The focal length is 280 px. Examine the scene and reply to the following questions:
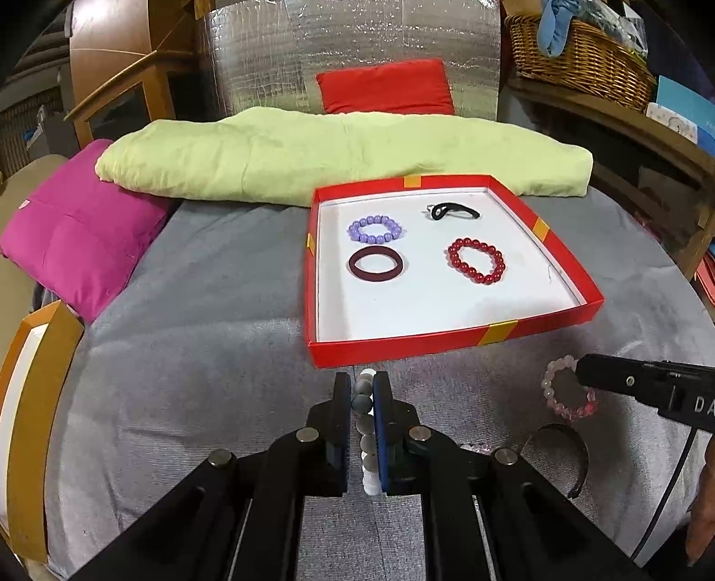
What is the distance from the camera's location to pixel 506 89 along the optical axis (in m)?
0.745

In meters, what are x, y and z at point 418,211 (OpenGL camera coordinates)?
(0.078, 0.102, -0.346)

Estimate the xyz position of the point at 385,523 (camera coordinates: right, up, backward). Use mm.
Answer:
(16, -131, -119)

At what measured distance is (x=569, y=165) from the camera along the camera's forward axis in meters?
0.372

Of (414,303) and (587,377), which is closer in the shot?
(587,377)

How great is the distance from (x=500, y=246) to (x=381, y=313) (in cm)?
16.7

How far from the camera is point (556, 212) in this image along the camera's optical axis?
36.7 cm

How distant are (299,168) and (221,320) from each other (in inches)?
8.87

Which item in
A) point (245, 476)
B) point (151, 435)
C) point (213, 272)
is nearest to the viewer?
point (245, 476)

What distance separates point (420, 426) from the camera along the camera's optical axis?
7.9 centimetres

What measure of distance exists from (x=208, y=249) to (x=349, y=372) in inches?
10.37

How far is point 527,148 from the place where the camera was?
1.281 feet

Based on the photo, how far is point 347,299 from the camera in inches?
9.68

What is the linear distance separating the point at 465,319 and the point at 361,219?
6.86 inches

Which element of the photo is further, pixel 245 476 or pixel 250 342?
pixel 250 342

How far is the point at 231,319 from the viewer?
0.243 meters

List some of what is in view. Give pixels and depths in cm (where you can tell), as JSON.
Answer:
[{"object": "dark maroon bangle", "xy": [375, 265]}, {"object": "folded green blanket", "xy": [312, 154], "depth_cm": 35.3}, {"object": "purple bead bracelet", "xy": [375, 228]}, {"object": "black hair tie", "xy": [445, 208]}, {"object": "red bead bracelet", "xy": [477, 260]}, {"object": "thin black band", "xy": [573, 456]}]

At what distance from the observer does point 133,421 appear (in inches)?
6.48
